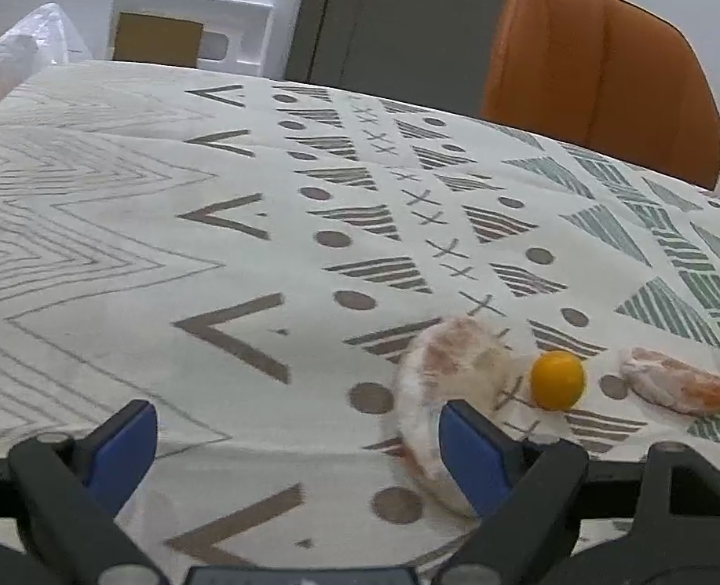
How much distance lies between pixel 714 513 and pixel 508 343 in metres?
0.179

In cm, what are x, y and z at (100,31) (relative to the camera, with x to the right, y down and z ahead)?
(-72.9, -74.8, 142.7)

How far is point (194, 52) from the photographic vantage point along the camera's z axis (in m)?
1.476

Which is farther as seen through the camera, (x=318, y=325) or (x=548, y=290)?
(x=548, y=290)

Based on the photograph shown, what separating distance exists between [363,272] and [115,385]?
12.7cm

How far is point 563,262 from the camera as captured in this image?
32.9 cm

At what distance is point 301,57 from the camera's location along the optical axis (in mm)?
1587

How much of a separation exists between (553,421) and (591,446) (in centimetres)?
2.0

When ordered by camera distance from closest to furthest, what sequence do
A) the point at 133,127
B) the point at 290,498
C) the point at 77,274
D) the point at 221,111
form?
the point at 290,498 → the point at 77,274 → the point at 133,127 → the point at 221,111

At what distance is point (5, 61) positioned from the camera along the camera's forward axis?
48.16 inches

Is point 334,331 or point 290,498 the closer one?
point 290,498

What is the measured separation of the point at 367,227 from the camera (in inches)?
11.92

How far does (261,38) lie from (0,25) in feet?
2.602

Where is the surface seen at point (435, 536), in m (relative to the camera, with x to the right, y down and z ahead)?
(0.025, 0.078, 0.176)

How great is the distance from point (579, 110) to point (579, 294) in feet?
1.836

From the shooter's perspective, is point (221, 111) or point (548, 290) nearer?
point (548, 290)

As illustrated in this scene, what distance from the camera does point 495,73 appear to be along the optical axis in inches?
25.46

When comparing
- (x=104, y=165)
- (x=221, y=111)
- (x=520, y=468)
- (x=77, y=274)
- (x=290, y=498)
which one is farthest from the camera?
(x=221, y=111)

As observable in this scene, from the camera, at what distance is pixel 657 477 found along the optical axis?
84mm

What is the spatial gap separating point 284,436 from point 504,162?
0.318 m

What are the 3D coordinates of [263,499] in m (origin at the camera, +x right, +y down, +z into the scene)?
(-0.029, 0.063, 0.170)

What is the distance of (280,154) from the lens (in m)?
0.345

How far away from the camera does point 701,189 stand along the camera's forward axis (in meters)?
0.570
